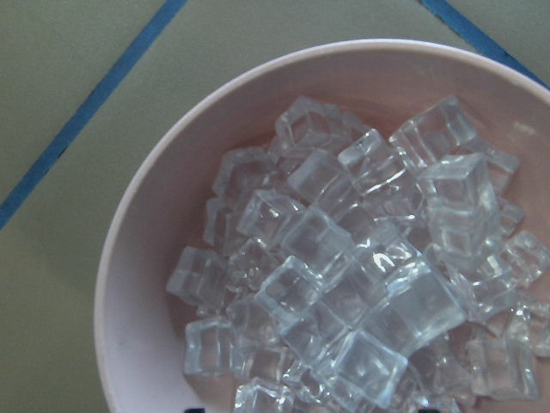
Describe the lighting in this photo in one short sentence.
The lighting is rather dim, with some bright glints on the shiny surfaces.
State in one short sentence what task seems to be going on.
The gripper seems to be positioned over a bowl of clear cubes, perhaps to pick some up.
Quick one: depth of the spot at pixel (271, 171)? Measure in inches. No need to be exact.
approx. 7 inches
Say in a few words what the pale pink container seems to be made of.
Smooth plastic, or possibly ceramic
